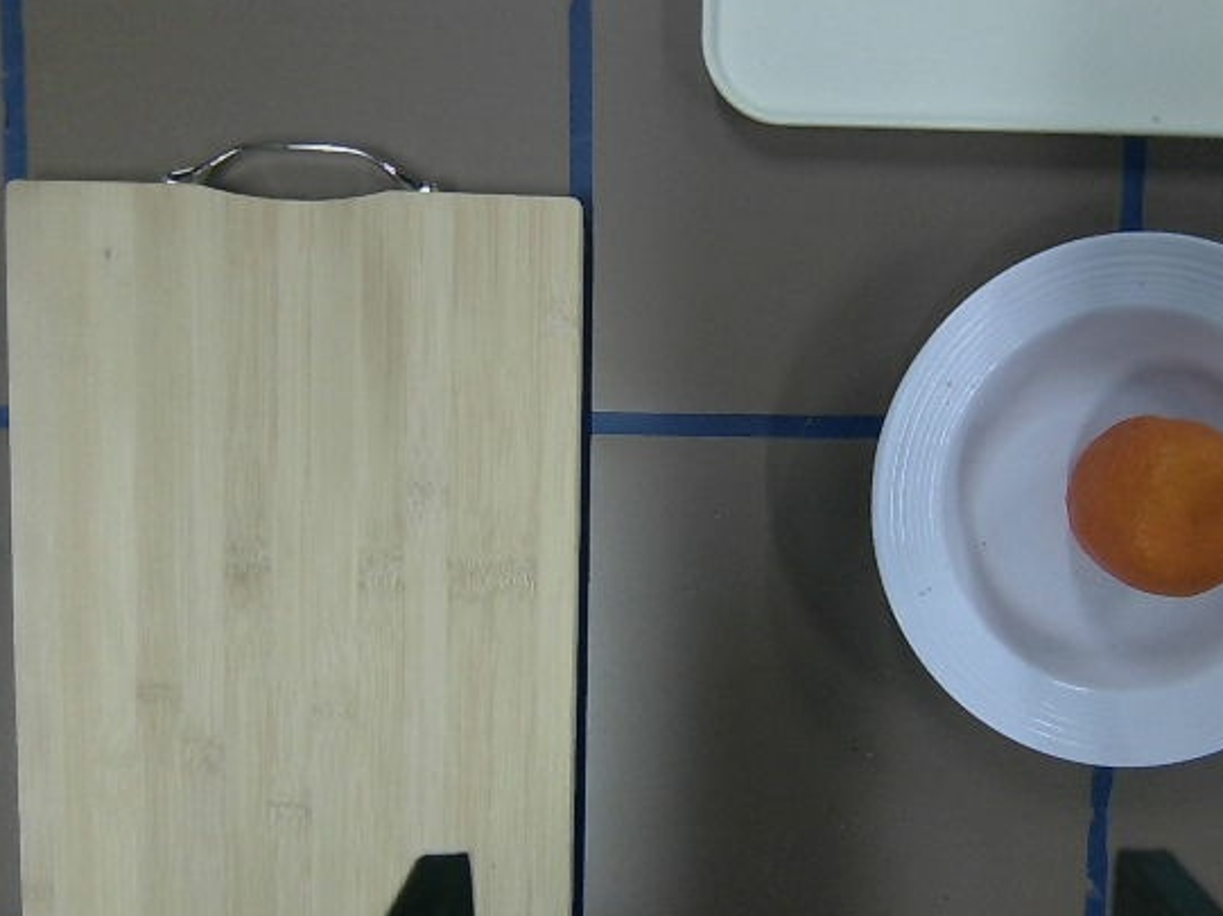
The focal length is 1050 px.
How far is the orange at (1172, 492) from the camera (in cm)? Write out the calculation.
True size ≈ 6.7 cm
Endpoints: (1128, 581), (1206, 426)
Apparent size = √((1206 − 1128)² + (581 − 426)²) = 174 px
Distance = focal length × true size / apparent size = 1050 × 6.7 / 174 = 40.4 cm
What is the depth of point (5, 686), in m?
0.46
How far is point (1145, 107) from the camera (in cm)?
45.1
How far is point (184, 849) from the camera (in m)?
0.46
